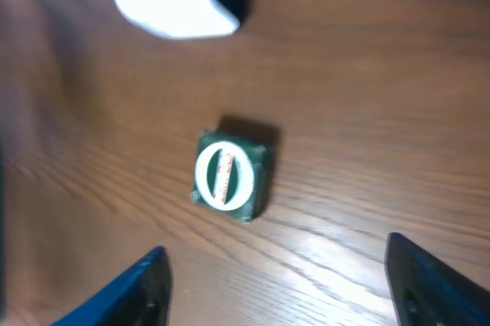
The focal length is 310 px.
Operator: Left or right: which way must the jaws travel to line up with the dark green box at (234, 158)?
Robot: left
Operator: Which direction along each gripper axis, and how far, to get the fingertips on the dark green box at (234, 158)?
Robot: left: 1.1 inches, down: 1.5 inches, forward: 6.0 inches
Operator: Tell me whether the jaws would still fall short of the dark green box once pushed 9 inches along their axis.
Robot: no
